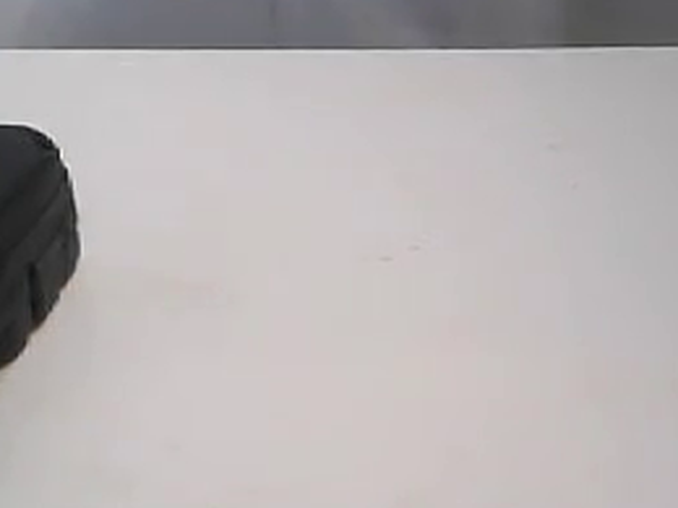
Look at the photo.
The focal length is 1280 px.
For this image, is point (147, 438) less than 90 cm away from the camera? yes
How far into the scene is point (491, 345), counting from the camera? approx. 45 cm
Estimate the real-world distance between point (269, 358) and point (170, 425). approx. 5 cm
